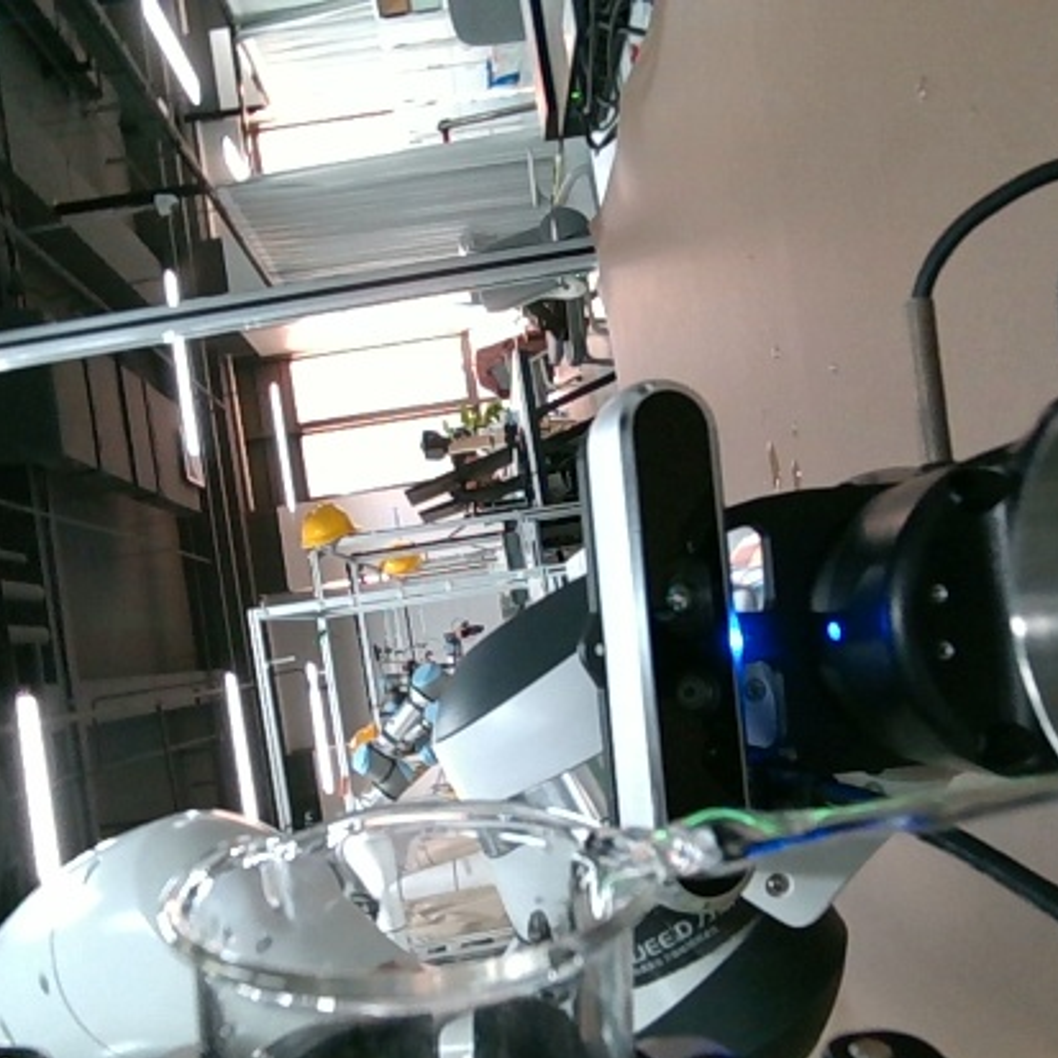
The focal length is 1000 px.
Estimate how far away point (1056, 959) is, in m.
0.435
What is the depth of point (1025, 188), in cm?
36.0
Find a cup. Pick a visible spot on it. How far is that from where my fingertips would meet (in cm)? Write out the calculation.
Where the fingertips would meet: pixel (457, 980), depth ≈ 16.4 cm
Cup: pixel (418, 1056), depth ≈ 10.0 cm
Forward = object depth − fingertip depth = 10.0 − 16.4 = -6.4 cm
Right of the fingertips ≈ 0.0 cm
Down from the fingertips ≈ -1.5 cm
Total distance = √(forward² + right² + down²) = √((-6.4)² + 0.0² + (-1.5)²) = 6.6 cm
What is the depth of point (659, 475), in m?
0.179
